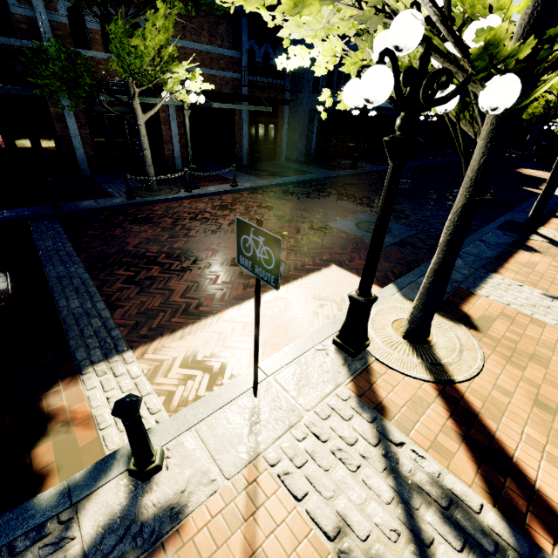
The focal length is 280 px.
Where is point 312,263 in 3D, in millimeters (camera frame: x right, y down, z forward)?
(759, -345, 6309)

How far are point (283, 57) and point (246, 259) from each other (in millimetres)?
2585

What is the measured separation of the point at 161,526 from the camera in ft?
6.98

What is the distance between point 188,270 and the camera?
5715mm

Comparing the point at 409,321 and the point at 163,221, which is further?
the point at 163,221

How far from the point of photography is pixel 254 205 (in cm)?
988

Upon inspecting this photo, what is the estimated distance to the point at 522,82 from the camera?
2.12 metres

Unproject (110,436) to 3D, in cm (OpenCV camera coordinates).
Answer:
(-170, 158, 280)

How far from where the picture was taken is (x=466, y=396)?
132 inches

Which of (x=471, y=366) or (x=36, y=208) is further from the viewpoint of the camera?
(x=36, y=208)

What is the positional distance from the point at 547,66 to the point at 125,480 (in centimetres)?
473

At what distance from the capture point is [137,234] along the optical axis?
7090 millimetres

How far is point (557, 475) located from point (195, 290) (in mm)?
5116

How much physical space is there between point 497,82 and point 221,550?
3.89 meters

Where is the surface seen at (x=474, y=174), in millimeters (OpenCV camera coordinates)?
(1844, -982, 2629)

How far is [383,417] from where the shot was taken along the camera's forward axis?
9.90ft

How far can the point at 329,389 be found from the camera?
328cm

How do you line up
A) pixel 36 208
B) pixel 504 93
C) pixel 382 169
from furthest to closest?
pixel 382 169
pixel 36 208
pixel 504 93

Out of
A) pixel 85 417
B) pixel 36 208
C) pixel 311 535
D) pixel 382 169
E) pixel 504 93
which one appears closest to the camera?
pixel 504 93

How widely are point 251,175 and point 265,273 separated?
12576 millimetres

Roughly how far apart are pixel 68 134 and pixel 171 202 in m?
5.48

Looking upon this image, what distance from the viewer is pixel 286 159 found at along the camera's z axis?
1916 centimetres

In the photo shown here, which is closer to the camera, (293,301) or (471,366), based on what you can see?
(471,366)
